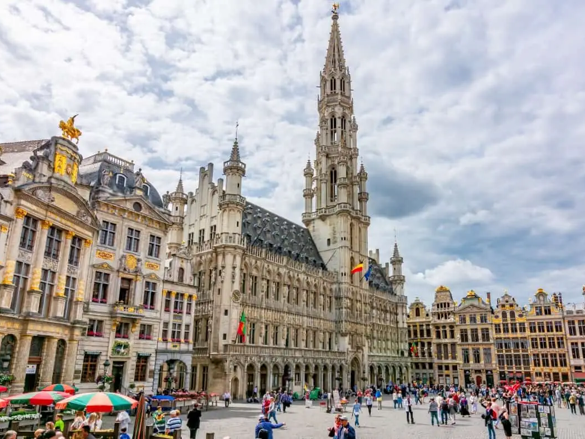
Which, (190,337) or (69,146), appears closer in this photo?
(69,146)

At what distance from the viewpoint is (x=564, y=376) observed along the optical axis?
71.8 m

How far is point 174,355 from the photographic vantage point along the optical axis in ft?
127

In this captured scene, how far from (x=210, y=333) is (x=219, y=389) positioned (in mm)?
5510

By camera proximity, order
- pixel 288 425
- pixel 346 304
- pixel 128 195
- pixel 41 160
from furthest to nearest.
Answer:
pixel 346 304 > pixel 128 195 > pixel 41 160 > pixel 288 425

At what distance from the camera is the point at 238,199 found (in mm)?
50534

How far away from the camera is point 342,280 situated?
64529 mm

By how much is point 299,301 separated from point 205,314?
13.6m

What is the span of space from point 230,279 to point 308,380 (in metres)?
17.6

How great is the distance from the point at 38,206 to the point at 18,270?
3834mm

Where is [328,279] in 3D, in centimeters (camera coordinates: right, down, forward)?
(499, 828, 6326)

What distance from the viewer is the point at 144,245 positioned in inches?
1448

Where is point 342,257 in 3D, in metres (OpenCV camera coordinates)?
(7.21, 5.47, 66.09)

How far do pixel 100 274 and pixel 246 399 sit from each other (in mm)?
20079

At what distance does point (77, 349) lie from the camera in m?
31.1

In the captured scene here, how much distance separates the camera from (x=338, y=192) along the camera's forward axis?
71.0 m

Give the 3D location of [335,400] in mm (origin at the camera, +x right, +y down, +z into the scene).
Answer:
(3008, 12515, 31790)

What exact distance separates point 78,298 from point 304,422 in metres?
16.8

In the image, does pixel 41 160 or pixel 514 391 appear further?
pixel 514 391

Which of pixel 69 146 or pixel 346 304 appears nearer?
pixel 69 146

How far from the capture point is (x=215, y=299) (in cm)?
4757

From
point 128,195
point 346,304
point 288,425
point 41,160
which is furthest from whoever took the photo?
point 346,304

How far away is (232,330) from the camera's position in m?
46.5
